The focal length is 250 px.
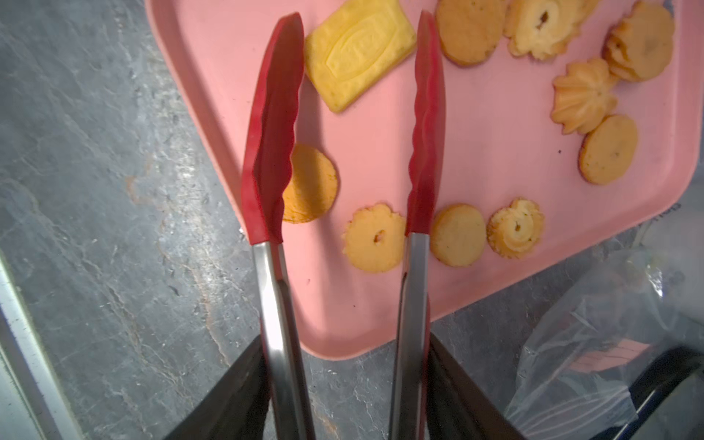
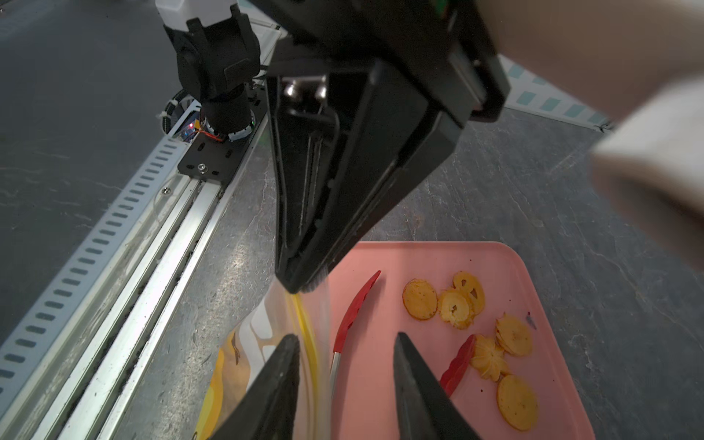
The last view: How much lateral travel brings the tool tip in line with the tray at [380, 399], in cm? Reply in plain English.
Maybe 3.2 cm to the right.
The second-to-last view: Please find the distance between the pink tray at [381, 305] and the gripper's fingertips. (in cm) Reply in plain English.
7.6 cm from the fingertips.
